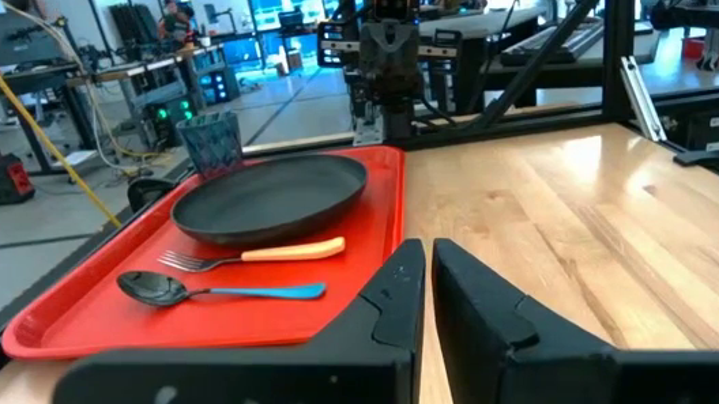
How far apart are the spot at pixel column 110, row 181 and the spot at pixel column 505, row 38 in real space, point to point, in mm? About 3693 millimetres
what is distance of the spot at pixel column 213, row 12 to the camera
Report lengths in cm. About 524.9 centimetres
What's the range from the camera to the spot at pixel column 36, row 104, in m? About 3.987 metres
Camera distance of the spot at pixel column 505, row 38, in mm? About 1052 millimetres
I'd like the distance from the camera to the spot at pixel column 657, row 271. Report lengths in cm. About 35.4 centimetres
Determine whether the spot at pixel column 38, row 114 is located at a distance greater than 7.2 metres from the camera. No
